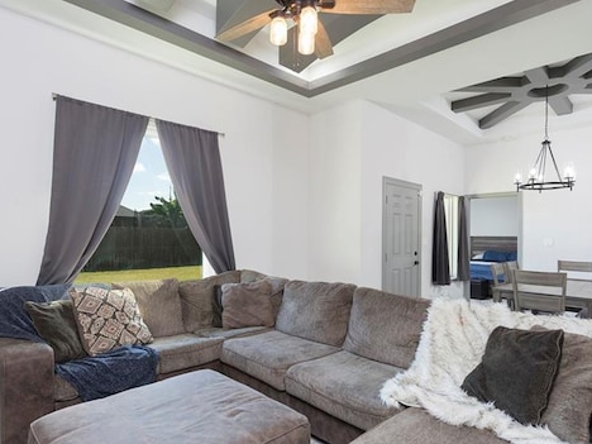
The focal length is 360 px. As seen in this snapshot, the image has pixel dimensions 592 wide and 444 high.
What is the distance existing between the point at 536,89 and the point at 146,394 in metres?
5.15

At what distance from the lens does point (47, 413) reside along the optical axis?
6.97ft

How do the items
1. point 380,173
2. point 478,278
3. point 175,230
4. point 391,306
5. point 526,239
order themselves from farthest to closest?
point 478,278, point 526,239, point 380,173, point 175,230, point 391,306

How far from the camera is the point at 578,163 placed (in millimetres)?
5341

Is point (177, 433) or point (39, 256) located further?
point (39, 256)

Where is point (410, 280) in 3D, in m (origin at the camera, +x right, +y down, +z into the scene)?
(1.69, 0.86, 5.25)

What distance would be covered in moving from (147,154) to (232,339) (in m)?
2.13

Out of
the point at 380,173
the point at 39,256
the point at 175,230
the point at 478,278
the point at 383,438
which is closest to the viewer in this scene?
the point at 383,438

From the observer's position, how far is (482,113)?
593 cm

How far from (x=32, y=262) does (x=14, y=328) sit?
736 millimetres

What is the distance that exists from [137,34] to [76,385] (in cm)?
276

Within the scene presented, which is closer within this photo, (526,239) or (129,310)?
(129,310)

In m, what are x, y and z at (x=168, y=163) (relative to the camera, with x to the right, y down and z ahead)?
(-1.26, -0.57, 3.68)

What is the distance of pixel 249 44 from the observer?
3.76 metres

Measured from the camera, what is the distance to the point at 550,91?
4.40 metres

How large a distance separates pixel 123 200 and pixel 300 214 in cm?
220

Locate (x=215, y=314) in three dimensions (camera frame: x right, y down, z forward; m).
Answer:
(-0.75, 0.87, 3.38)

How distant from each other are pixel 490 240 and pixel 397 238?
194 inches

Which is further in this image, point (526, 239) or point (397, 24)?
point (526, 239)

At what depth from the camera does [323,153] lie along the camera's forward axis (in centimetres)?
486

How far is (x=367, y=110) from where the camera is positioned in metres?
4.52

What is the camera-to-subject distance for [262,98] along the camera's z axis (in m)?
4.56

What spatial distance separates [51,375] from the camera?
7.06 feet
